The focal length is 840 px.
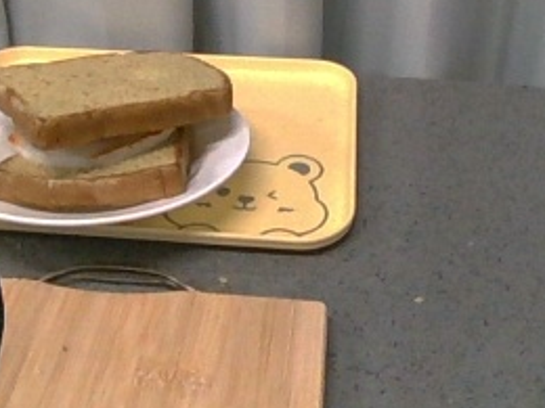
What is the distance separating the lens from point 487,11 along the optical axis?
2.302 ft

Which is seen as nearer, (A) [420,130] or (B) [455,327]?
(B) [455,327]

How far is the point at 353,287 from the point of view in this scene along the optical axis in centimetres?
49.9

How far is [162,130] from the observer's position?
1.742ft

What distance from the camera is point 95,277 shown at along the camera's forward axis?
1.660 feet

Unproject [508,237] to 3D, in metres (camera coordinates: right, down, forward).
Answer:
(0.149, 0.020, 0.536)

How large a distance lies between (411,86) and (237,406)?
371 mm

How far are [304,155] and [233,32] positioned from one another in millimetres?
171

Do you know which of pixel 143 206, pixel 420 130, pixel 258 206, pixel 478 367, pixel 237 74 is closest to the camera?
pixel 478 367

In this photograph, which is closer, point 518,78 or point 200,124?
point 200,124

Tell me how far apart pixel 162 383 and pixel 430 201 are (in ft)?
0.772

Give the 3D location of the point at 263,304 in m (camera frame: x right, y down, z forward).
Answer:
(-0.005, 0.053, 0.464)

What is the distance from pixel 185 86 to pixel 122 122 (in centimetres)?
5.0

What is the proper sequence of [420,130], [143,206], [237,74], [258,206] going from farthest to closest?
[237,74]
[420,130]
[258,206]
[143,206]

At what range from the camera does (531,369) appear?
17.80 inches

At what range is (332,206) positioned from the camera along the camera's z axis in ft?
1.807

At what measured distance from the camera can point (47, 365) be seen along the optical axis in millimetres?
431

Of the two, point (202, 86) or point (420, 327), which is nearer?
point (420, 327)

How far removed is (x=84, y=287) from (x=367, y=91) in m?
0.304

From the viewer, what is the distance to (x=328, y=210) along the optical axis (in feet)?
1.794

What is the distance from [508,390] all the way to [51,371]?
231 mm

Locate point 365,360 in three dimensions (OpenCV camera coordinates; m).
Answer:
(0.049, 0.082, 0.456)

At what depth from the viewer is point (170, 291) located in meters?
0.496
